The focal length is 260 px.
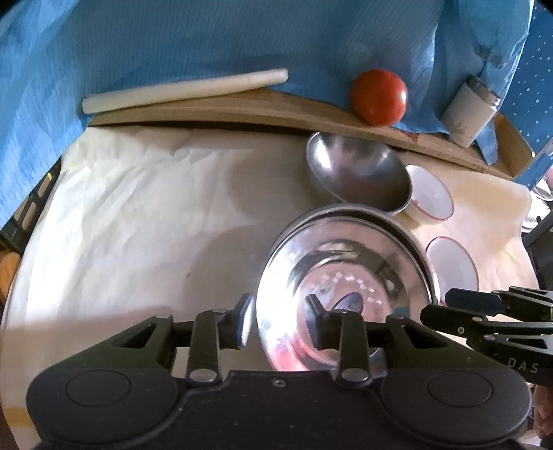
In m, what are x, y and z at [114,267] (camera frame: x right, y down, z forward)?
(-0.141, 0.025, 0.187)

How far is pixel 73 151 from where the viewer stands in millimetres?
206

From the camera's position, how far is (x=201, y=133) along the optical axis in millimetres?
277

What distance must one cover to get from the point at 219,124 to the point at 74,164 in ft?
0.594

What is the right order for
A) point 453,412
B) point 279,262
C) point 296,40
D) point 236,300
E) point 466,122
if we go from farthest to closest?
point 466,122, point 296,40, point 236,300, point 279,262, point 453,412

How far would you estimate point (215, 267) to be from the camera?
21.0 cm

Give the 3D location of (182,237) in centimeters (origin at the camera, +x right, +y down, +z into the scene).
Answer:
(-8.6, 0.0, 21.8)

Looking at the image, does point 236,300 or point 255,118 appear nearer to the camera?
point 236,300

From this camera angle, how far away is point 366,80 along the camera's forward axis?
0.228 metres

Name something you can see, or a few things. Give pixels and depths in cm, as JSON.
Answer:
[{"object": "shiny steel plate", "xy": [346, 277], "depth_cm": 18.3}, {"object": "steel bowl", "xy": [359, 173], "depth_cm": 26.8}, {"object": "small white red-rimmed bowl", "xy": [429, 197], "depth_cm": 31.0}, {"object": "white red-rimmed plate", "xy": [453, 263], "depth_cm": 25.4}]

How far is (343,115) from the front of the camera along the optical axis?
25.9 cm

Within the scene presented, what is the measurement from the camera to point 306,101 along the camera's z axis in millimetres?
257

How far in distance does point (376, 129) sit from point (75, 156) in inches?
13.54

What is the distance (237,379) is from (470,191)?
42.0 cm

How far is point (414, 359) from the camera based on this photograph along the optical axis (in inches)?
2.41

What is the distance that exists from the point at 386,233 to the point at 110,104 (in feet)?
0.930

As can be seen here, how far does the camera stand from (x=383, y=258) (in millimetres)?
191

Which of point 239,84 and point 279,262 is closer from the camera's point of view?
point 279,262
